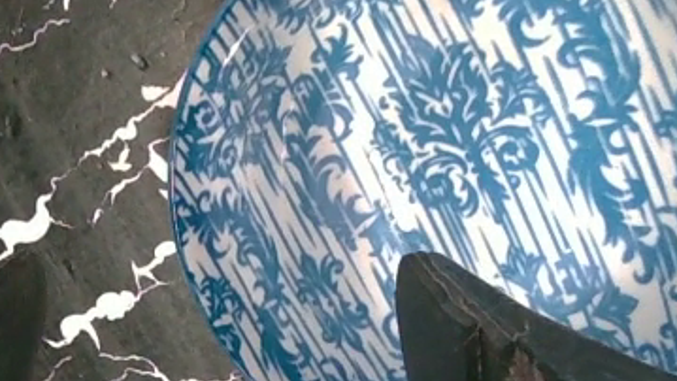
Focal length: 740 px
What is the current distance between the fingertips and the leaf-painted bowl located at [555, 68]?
Around 8.3 centimetres.

